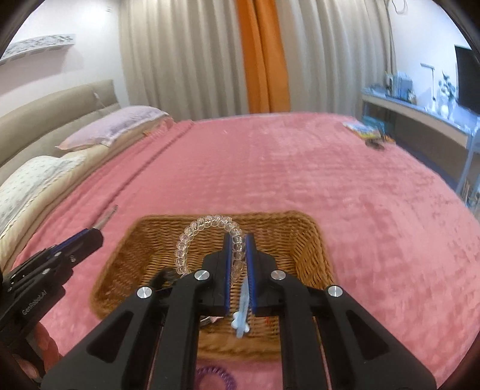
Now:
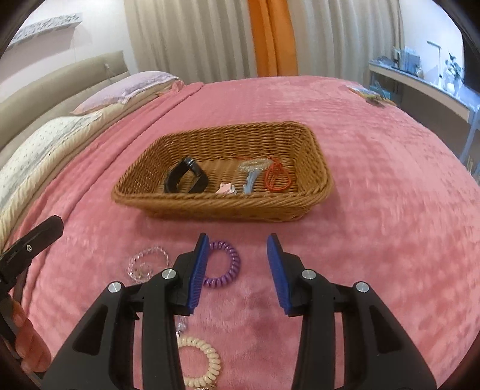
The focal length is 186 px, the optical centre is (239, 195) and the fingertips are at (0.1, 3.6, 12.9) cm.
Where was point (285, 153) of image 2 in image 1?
[285, 249]
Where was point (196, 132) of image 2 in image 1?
[179, 220]
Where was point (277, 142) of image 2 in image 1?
[276, 237]
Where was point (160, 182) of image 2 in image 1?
[142, 279]
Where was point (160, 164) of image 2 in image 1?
[141, 253]
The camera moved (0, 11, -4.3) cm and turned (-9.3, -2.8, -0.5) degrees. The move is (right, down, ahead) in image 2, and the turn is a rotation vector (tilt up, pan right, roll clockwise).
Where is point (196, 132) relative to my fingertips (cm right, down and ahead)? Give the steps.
Same point in image 1: (179, 220)
Lens distortion: too large to triangulate
Depth by eye: about 32.8 cm
Right of the camera: about -8.0 cm
Down from the camera: about -11.7 cm
From the fingertips = (right, down, depth) - fingertips = (-8.0, -11.7, 32.8) - (0.1, 3.6, 12.9) = (-8.1, -15.3, 19.9) cm
Is that point where the fingertips would close? no
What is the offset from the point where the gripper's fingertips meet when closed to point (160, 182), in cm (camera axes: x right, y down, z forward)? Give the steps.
Same point in image 1: (142, 279)
Lens distortion: too large to triangulate
Depth by eye: about 31.1 cm
Right of the camera: about -14.1 cm
Down from the camera: about -2.2 cm
From the fingertips = (right, down, depth) - fingertips = (-14.1, -2.2, 31.1) - (0.1, 3.6, 12.9) = (-14.2, -5.8, 18.2) cm
Is that point where the fingertips would close? no
